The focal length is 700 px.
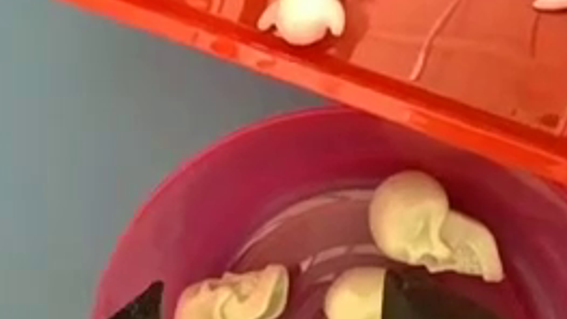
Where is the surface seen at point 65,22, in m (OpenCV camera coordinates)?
(-0.070, -0.044, 0.219)

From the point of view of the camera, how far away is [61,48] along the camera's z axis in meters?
0.22

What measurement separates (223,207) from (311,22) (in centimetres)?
5.5

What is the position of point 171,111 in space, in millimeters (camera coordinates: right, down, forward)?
(-35, -15, 210)

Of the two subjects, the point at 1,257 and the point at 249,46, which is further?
the point at 1,257

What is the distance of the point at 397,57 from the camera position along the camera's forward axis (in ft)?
0.64

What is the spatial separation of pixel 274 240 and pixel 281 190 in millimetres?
15

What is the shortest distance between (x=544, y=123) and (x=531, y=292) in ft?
0.14

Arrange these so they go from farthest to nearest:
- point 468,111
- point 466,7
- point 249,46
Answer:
1. point 466,7
2. point 468,111
3. point 249,46

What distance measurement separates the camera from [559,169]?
0.448ft

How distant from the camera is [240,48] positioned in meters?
0.15

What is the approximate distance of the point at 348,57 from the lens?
19.7 centimetres

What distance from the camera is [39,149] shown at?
8.59 inches

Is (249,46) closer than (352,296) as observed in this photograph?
Yes

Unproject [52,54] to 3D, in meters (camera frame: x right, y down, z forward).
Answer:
(-0.075, -0.034, 0.219)

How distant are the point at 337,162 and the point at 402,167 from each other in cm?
1.6

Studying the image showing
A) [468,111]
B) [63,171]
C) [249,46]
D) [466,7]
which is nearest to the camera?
[249,46]

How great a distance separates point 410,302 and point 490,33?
0.384 feet

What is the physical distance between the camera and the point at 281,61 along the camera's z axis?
0.482 feet

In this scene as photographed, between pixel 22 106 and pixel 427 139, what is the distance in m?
0.13

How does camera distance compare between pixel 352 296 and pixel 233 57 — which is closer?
pixel 233 57

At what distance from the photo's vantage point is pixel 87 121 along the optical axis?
8.48 inches

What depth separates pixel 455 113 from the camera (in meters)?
0.15
